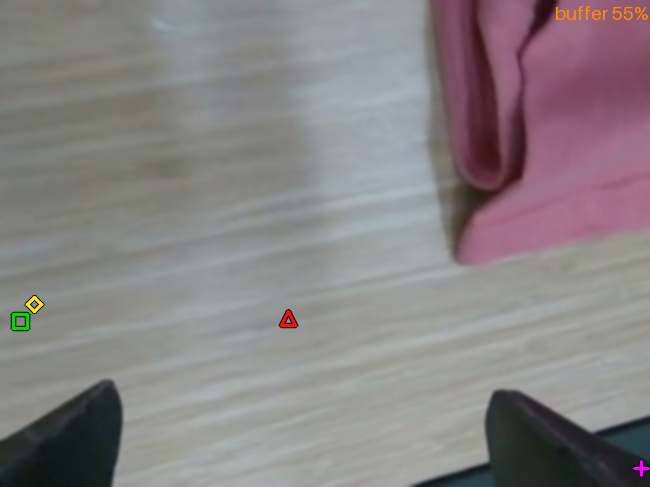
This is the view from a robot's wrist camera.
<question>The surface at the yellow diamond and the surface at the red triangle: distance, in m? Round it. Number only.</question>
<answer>0.09</answer>
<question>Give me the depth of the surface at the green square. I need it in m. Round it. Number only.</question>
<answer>0.23</answer>
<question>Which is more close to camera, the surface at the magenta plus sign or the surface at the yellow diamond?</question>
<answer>surface at the magenta plus sign</answer>
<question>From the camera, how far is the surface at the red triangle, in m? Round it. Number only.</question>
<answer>0.26</answer>
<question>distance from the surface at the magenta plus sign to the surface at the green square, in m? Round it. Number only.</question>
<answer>0.20</answer>
